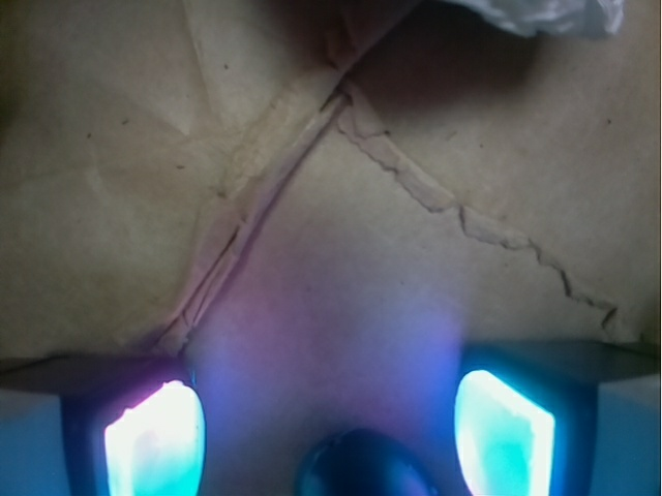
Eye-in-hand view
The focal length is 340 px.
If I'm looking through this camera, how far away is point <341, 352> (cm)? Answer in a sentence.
From the viewpoint of this photo, point <341, 352> is 6.3 cm away.

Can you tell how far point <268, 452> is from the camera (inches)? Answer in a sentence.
From where the picture was taken, point <268, 452> is about 2.6 in away.

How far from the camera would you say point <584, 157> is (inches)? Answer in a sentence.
The distance from the camera to point <584, 157> is 2.4 in.

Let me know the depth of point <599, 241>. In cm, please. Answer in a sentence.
Point <599, 241> sits 6.2 cm from the camera.

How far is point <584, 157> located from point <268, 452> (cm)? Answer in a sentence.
Point <584, 157> and point <268, 452> sit about 8.3 cm from each other.

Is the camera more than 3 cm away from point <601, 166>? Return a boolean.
true

